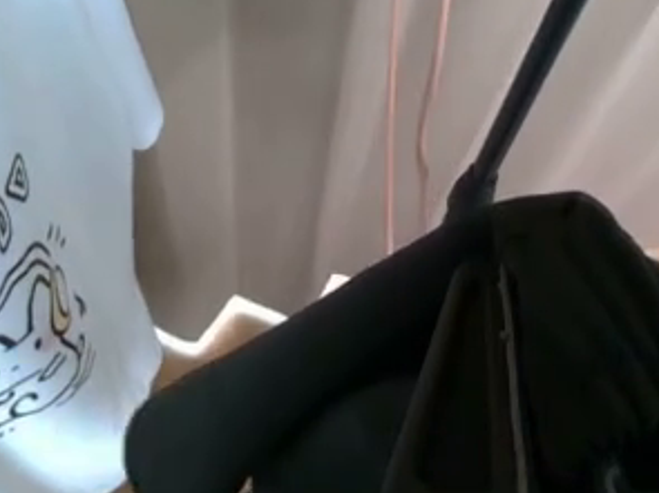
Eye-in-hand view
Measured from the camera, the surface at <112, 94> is 664 millimetres away.
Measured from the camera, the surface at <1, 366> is 560 millimetres away.
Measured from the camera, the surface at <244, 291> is 1228 millimetres away.
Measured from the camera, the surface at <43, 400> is 641 millimetres away.
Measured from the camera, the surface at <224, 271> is 1162 millimetres away.
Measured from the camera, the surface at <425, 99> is 920 millimetres away.
